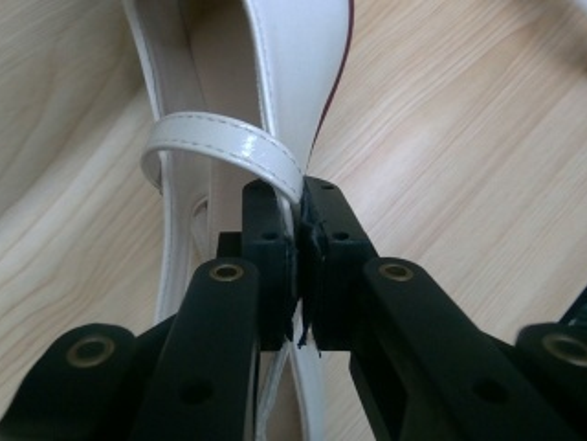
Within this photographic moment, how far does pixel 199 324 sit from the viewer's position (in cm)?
6.3

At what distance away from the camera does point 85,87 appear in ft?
0.499

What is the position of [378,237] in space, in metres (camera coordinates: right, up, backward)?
(0.039, -0.008, -0.190)

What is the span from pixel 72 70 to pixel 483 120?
19.1 centimetres

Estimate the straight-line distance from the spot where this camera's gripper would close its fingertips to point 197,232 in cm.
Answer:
6.6

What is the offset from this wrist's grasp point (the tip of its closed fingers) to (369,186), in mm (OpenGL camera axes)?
(39, 11, -81)

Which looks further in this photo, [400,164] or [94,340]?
[400,164]

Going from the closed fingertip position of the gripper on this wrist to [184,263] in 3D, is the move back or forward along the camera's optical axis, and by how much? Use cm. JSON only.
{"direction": "forward", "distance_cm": 5.5}

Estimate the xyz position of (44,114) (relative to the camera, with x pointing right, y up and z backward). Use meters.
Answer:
(-0.098, 0.041, -0.148)

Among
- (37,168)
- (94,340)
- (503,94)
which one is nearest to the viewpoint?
(94,340)

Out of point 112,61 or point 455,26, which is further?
point 455,26

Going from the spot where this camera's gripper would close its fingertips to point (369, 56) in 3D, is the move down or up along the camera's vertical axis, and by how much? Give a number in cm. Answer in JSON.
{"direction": "up", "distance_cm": 7.2}

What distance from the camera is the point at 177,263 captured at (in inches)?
6.34

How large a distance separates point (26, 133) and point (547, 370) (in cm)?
17.3

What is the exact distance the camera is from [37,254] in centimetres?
14.7

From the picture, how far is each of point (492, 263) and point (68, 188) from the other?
7.89 inches

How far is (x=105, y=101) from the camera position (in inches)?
6.08

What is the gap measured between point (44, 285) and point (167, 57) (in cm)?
10.2

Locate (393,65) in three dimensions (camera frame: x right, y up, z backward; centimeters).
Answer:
(4.7, 7.3, -19.2)

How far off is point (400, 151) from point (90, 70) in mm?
140

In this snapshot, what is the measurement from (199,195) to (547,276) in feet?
0.608

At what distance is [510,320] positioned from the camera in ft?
0.696

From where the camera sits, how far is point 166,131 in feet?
0.284

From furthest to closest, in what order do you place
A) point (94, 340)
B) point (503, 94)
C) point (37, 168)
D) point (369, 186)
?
1. point (503, 94)
2. point (369, 186)
3. point (37, 168)
4. point (94, 340)

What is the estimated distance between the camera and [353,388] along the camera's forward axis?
186 millimetres

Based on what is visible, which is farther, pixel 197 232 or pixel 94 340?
pixel 197 232

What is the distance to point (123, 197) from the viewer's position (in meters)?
0.157
